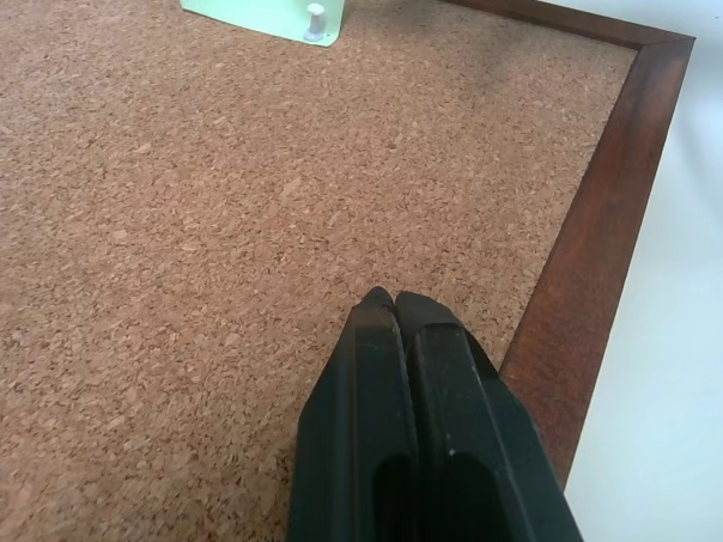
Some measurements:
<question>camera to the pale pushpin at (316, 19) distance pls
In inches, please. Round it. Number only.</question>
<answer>7</answer>
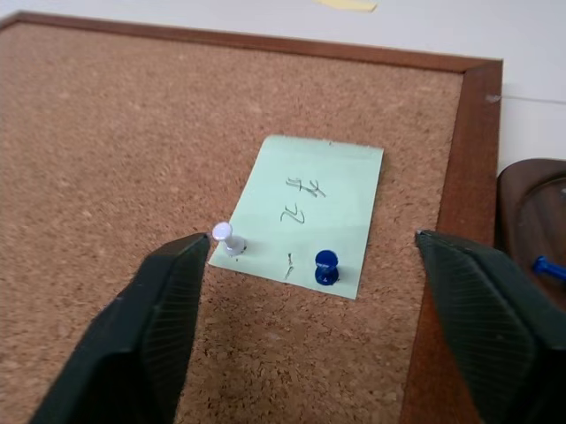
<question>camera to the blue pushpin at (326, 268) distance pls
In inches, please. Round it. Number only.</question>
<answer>4</answer>
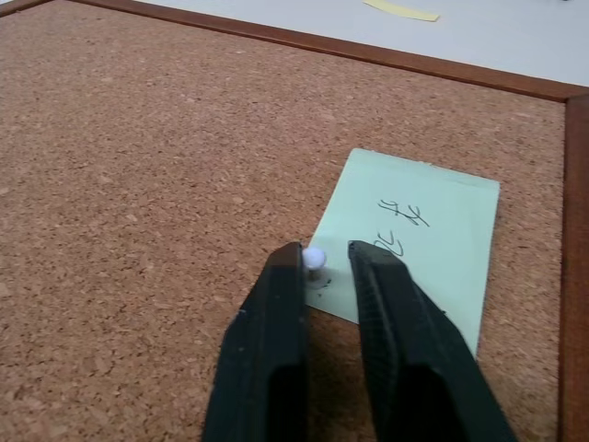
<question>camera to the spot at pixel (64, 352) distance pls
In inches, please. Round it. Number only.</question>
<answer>4</answer>
